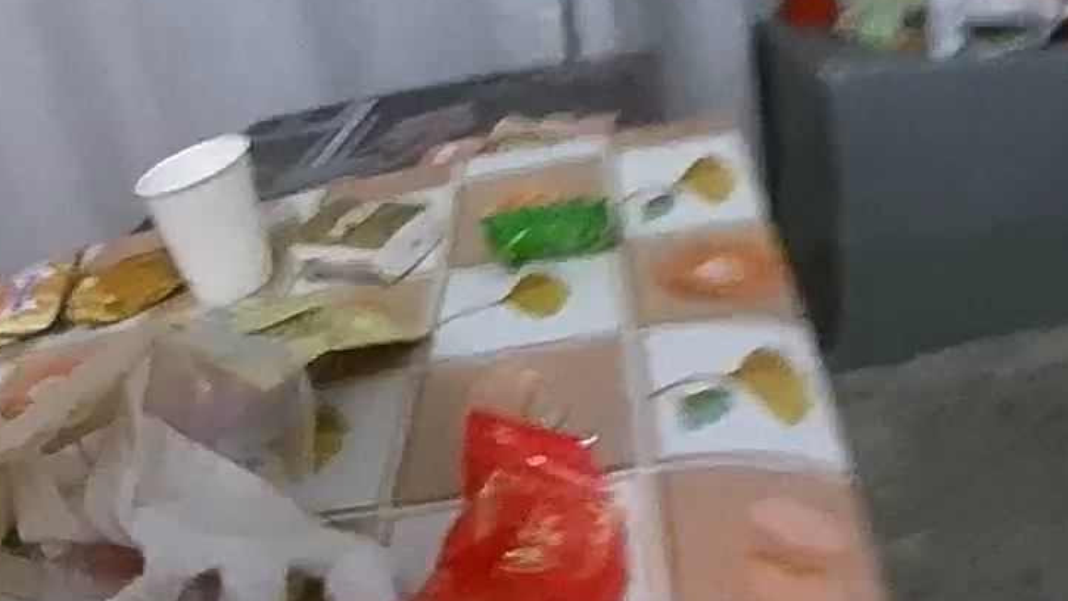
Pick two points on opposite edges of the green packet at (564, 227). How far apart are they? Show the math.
Physical size ≈ 6.7 cm
Opposite edges: (488, 241), (613, 219)
Apparent size = √((613 - 488)² + (241 - 219)²) = 127 px
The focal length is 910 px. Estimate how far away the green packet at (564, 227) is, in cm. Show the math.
Distance from the camera = focal length × physical size / apparent size = 910 × 6.7 / 127 = 48.0 cm
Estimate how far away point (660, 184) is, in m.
0.522
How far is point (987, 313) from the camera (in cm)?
114.4
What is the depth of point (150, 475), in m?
0.245
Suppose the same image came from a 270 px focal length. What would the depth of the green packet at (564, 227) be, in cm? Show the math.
Distance from the camera = focal length × physical size / apparent size = 270 × 6.7 / 127 = 14.2 cm
